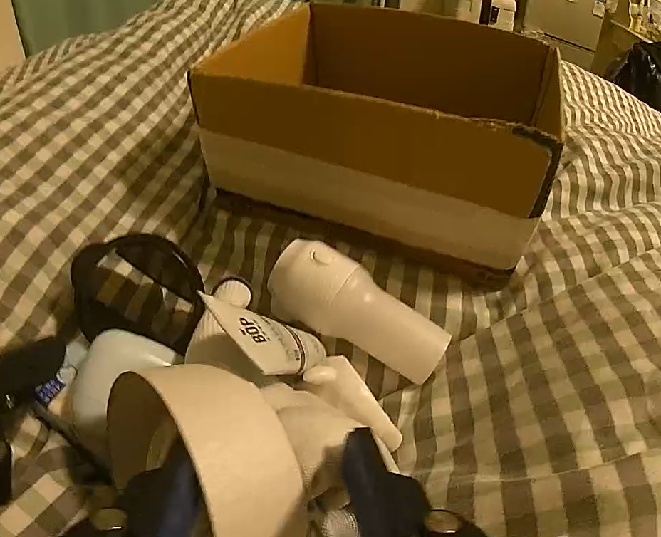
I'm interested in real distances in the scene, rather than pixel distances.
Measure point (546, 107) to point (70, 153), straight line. 13.0 inches
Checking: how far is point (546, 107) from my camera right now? 10.7 inches
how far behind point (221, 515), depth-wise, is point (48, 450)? 2.4 inches
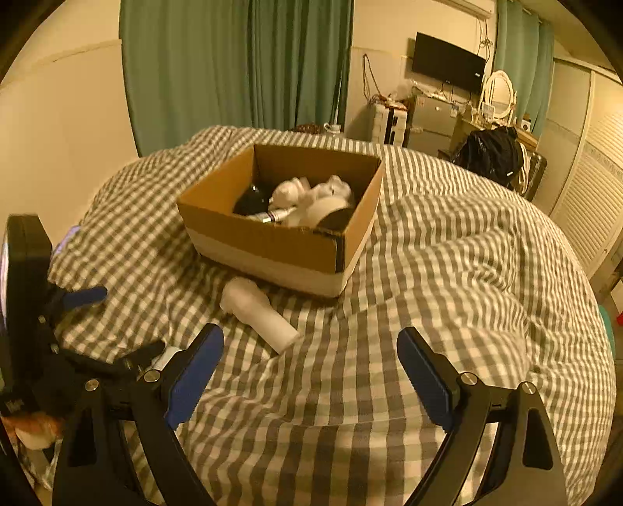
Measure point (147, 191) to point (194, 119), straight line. 47.3 inches
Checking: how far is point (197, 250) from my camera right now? 12.5 inches
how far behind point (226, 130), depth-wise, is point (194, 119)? 25.3 inches
